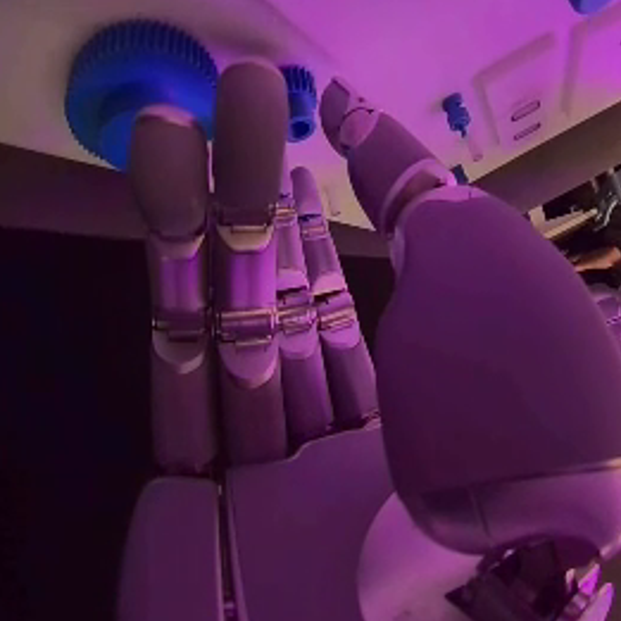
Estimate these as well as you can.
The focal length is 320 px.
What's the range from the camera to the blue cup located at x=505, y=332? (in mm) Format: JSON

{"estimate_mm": null}

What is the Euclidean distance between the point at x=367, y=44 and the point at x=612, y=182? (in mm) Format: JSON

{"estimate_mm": 1446}

